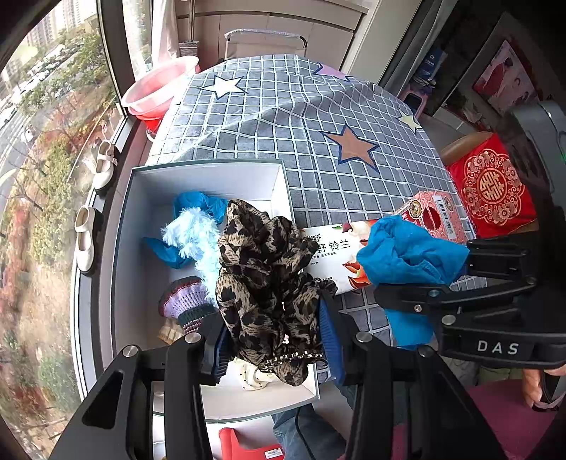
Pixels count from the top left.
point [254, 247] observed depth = 0.089 meters.
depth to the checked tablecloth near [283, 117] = 0.422 meters.
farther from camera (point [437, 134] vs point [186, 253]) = Point [437, 134].
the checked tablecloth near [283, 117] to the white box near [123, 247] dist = 0.402 meters.
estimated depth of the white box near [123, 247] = 0.200 meters.
